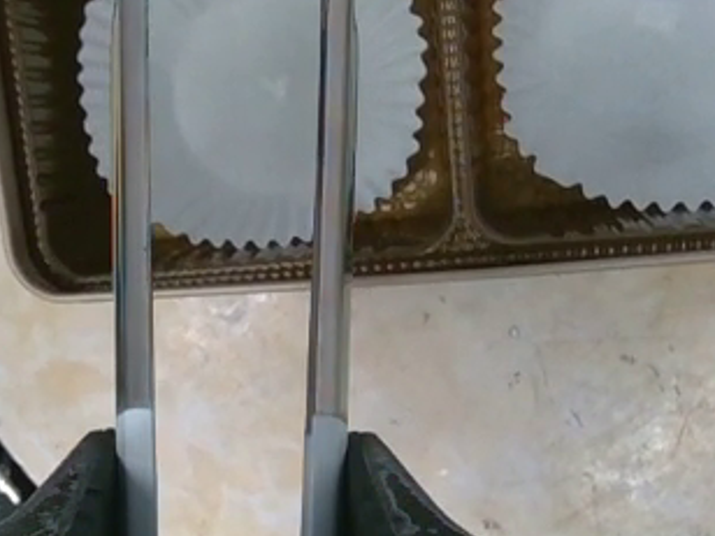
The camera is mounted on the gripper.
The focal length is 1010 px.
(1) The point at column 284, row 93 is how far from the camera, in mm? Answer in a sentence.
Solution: The range from the camera to the point at column 284, row 93 is 245 millimeters.
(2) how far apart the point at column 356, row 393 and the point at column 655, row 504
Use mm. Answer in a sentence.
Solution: The 3D distance between the point at column 356, row 393 and the point at column 655, row 504 comes to 82 millimeters.
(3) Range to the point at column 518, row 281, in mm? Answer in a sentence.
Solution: The estimated depth of the point at column 518, row 281 from the camera is 260 millimeters.
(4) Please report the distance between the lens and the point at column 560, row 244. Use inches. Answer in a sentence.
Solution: The range from the camera to the point at column 560, row 244 is 8.2 inches.
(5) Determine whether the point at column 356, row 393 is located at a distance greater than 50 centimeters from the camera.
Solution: no
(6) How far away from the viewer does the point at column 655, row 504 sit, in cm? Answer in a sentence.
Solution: From the viewpoint of this photo, the point at column 655, row 504 is 26.3 centimeters away.
